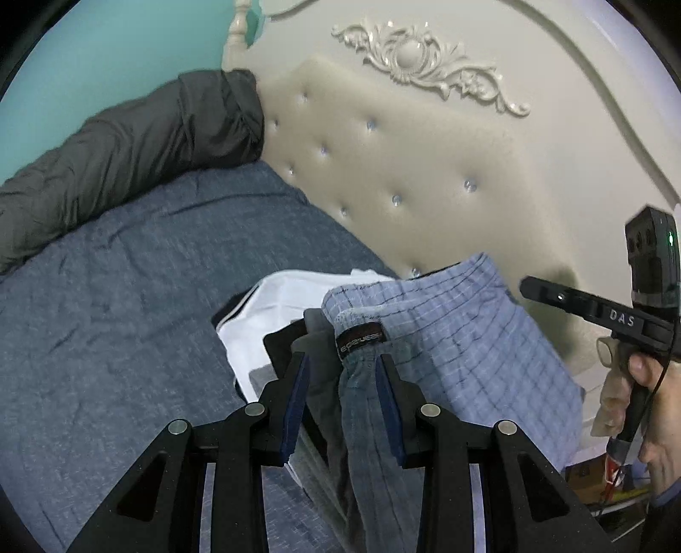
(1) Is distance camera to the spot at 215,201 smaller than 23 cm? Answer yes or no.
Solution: No.
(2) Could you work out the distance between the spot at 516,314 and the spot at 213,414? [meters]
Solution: That's roughly 0.382 m.
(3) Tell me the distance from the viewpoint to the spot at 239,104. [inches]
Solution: Looks like 19.3 in.
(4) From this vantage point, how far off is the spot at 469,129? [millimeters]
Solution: 277 mm from the camera.
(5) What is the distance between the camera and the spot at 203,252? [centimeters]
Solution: It's about 45.5 cm away.
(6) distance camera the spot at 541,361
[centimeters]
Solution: Close to 15.9 cm.
